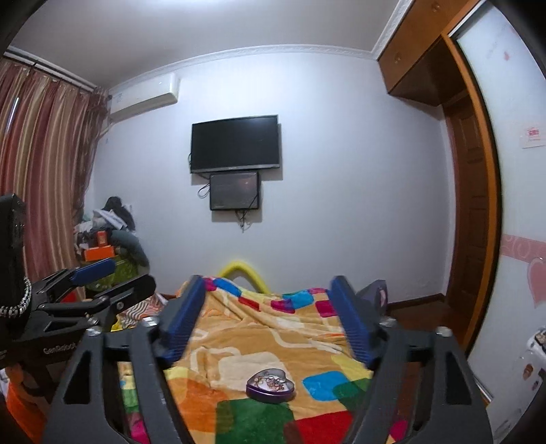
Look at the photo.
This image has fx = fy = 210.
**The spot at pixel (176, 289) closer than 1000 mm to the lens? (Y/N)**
N

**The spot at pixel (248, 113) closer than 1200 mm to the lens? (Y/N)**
N

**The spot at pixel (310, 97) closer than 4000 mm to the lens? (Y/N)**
Y

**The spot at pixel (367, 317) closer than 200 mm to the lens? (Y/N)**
Y

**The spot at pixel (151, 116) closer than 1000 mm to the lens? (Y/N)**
N

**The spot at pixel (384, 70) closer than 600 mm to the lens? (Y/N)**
N

